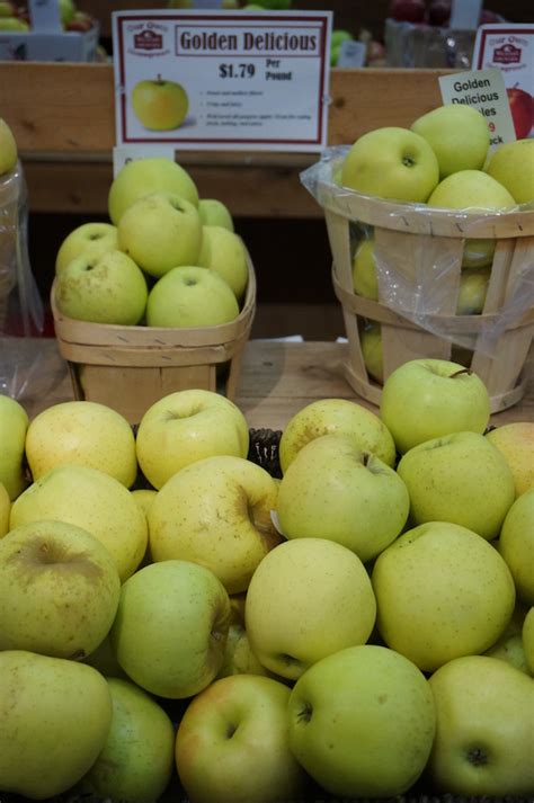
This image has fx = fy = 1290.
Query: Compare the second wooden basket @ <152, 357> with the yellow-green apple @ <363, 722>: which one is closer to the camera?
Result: The yellow-green apple, it seems.
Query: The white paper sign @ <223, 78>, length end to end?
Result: That's around 207 mm.
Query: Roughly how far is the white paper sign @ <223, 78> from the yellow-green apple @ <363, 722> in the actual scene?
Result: ~755 mm
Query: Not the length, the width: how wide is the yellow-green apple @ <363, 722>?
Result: Somewhere near 80 mm.
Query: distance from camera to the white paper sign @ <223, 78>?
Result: About 1268 mm from the camera.
